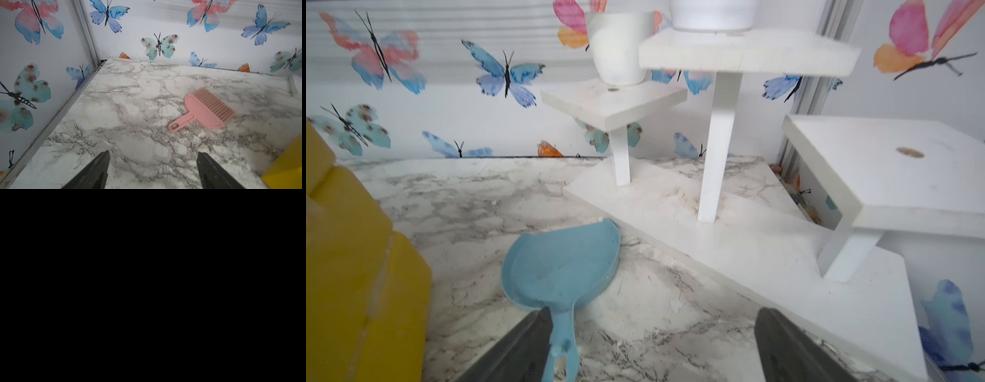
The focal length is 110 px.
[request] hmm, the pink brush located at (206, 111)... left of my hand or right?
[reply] Right
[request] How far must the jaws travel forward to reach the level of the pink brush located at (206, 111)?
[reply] 17.5 centimeters
